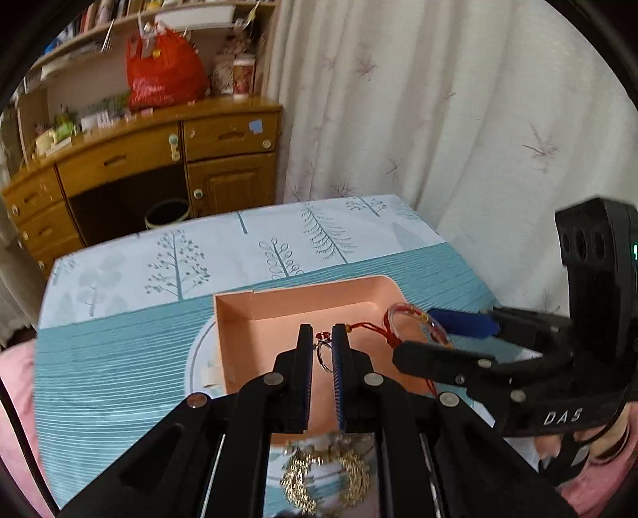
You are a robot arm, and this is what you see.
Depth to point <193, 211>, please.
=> 83.1 cm
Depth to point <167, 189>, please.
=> 73.7 cm
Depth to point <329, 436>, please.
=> 17.3 cm
